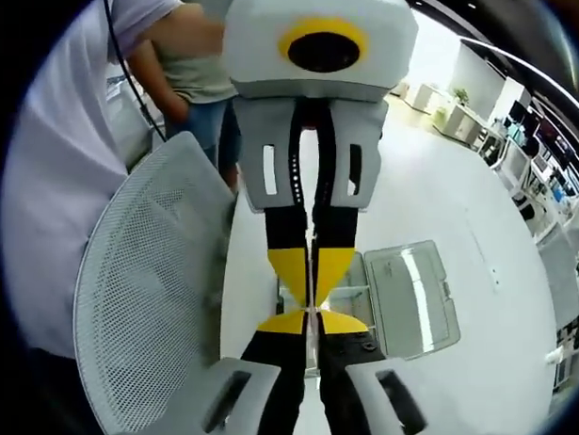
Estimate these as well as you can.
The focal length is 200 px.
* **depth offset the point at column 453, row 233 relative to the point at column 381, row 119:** 259 millimeters
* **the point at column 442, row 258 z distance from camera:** 307 millimeters
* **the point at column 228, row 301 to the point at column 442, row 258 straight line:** 399 millimeters
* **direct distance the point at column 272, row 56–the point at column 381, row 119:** 65 millimeters
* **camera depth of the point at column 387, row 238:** 331 millimeters
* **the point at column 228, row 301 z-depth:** 252 millimeters
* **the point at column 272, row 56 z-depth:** 62 millimeters
